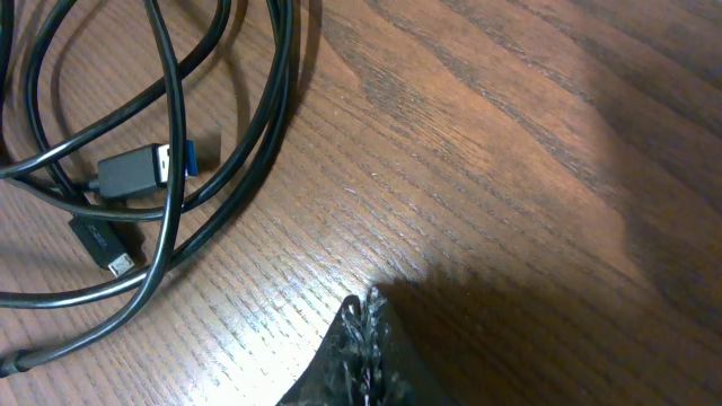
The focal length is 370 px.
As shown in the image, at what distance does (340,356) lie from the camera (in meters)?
0.066

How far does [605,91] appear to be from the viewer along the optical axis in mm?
94

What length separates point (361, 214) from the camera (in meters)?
0.106

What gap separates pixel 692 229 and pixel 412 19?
9.2 centimetres

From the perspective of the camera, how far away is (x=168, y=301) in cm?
11.8

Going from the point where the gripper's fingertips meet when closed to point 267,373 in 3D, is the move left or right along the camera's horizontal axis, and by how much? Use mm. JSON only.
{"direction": "left", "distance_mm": 26}

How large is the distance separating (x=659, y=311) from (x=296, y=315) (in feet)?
0.294

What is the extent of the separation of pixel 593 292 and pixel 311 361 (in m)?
0.073

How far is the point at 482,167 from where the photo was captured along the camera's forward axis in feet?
0.324

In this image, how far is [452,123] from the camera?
103 mm

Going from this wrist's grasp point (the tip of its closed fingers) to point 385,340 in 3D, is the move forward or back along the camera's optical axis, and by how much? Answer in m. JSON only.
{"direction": "back", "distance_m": 0.024}

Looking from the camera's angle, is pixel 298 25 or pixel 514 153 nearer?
pixel 514 153

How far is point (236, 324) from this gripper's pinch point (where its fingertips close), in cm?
3.9

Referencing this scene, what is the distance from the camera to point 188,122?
129mm

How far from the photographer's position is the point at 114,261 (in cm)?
11.9

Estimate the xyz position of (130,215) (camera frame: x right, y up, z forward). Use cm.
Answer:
(-7.0, -0.5, 11.2)

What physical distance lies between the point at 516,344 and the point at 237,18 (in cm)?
13.7

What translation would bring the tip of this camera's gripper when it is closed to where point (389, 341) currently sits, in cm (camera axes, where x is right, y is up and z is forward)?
(0.6, 0.8, -2.4)

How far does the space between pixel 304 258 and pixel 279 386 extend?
0.119ft

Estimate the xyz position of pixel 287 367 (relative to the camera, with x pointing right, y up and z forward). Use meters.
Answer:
(-0.020, -0.047, 0.103)

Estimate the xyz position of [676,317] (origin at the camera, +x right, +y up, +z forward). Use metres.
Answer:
(0.072, -0.026, 0.081)

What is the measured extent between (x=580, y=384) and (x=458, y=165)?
6.0cm

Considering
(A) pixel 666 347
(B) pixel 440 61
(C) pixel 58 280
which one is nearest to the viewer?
(A) pixel 666 347

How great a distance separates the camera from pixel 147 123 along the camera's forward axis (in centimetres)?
13.4

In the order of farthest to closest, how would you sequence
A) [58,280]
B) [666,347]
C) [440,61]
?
[58,280] > [440,61] > [666,347]

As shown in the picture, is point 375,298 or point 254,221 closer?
point 375,298

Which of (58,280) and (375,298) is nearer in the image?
(375,298)
